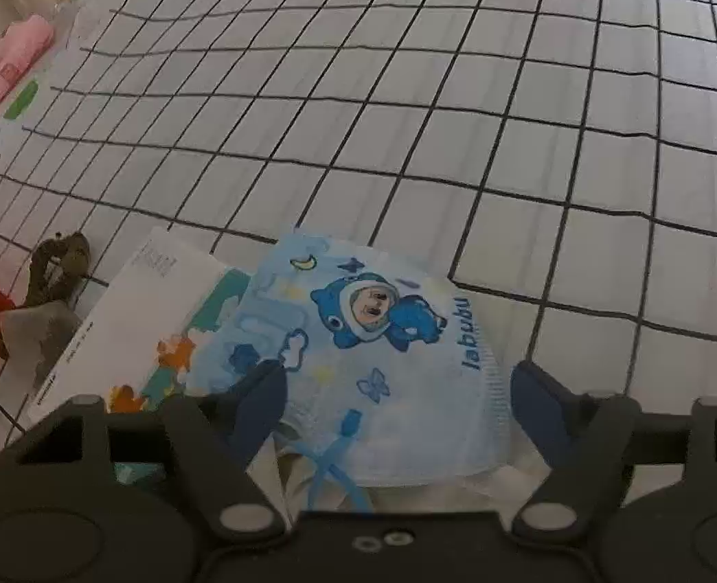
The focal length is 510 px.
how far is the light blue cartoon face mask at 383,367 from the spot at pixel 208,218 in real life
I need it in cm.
Roughly 14 cm.
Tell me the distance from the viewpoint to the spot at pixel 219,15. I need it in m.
About 0.37 m from the camera.
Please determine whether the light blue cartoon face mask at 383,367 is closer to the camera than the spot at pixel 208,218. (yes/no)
yes
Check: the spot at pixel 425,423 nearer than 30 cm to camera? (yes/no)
yes
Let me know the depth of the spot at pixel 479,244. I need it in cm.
Roughly 20 cm from the viewpoint.
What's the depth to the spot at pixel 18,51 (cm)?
It's 46 cm away.
